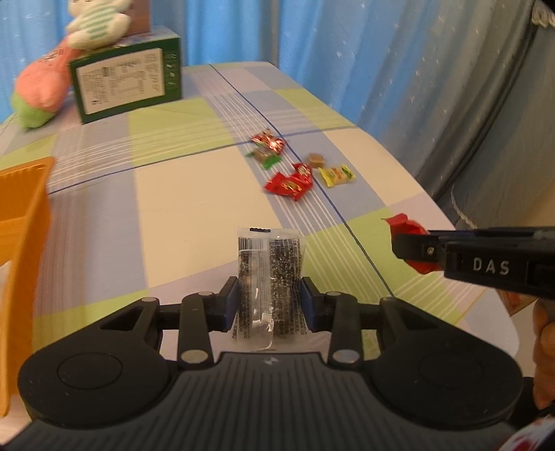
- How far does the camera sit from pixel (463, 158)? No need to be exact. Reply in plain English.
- About 99 centimeters from the camera.
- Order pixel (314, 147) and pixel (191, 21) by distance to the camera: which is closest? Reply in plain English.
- Pixel (314, 147) is nearer the lens.
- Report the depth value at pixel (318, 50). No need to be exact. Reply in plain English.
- About 70 centimeters from the camera.
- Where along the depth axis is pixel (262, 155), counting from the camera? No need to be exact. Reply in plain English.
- Roughly 33 centimeters from the viewpoint.
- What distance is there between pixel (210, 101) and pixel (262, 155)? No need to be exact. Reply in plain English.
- I'd say 19 centimeters.
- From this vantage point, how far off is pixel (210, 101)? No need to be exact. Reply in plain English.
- That's 43 centimeters.
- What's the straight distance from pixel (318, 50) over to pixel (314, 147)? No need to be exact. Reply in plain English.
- Looks like 55 centimeters.
